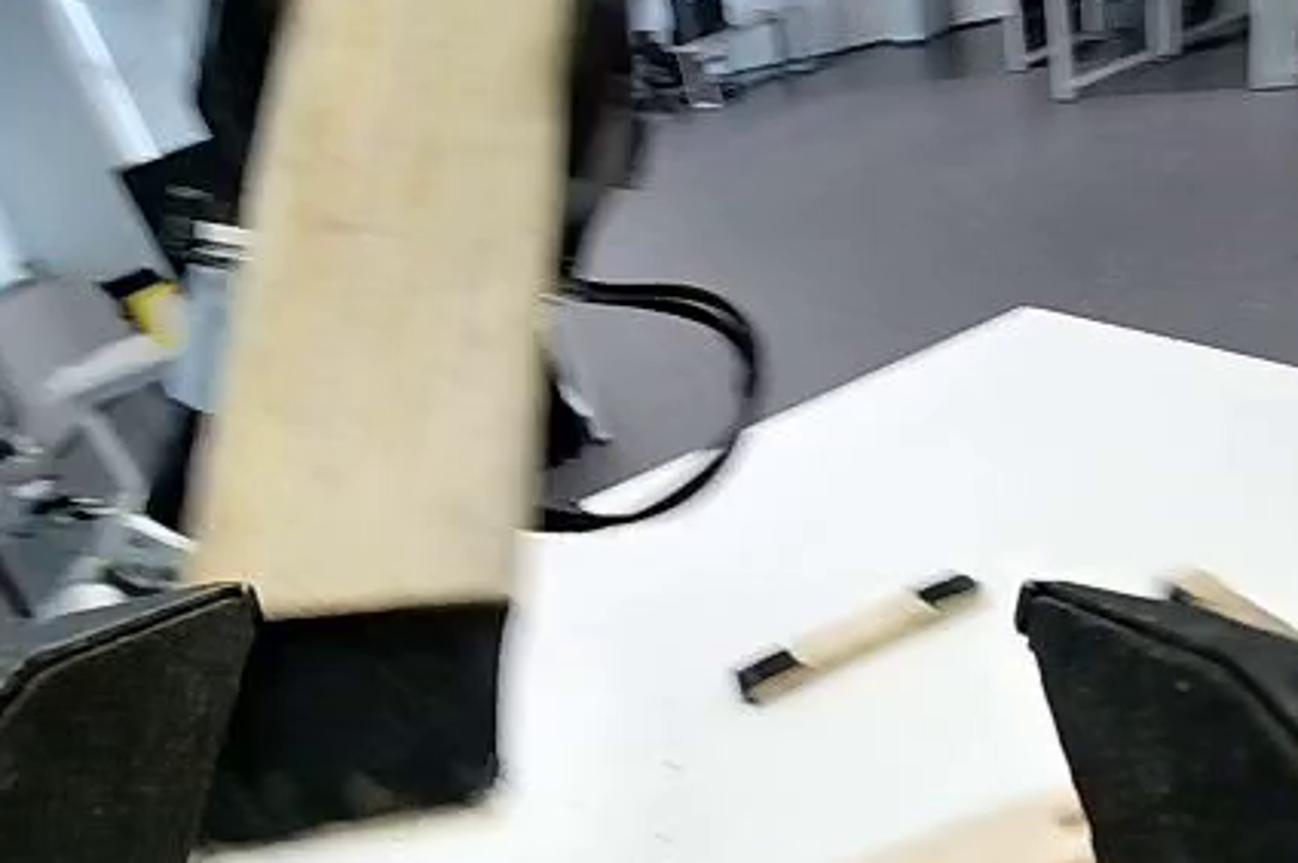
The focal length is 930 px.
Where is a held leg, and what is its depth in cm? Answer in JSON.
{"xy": [396, 163], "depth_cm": 15.7}
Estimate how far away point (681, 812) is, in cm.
43.8
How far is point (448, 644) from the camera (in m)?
0.133
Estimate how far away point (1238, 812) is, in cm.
6.6
